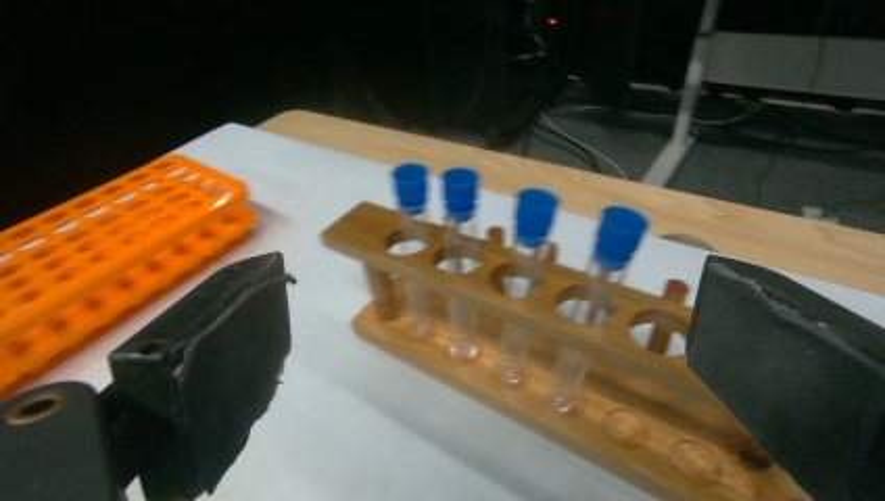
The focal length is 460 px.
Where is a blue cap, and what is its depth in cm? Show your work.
Pixel: (625, 224)
Opposite edges: (601, 265), (629, 209)
Span in the image = sqrt((629 - 601)^2 + (265 - 209)^2) = 63 px
Real span: about 2.2 cm
Distance = focal length * real span / span in the image = 460 * 2.2 / 63 = 16.1 cm
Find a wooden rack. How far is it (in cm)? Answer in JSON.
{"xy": [650, 426], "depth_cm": 21.2}
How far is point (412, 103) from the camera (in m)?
1.589
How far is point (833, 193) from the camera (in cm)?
133.4
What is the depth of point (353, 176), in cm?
45.4
